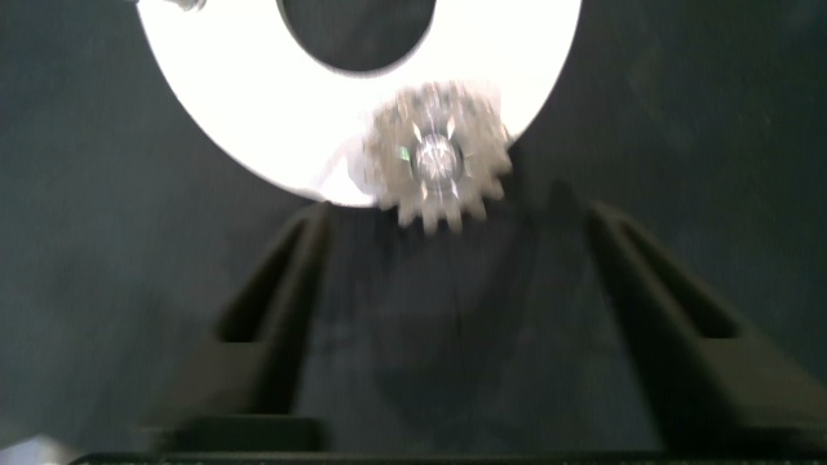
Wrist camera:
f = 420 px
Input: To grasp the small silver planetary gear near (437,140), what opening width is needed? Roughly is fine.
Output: Approximately 4 centimetres.
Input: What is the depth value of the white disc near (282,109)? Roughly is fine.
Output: Approximately 14 centimetres.
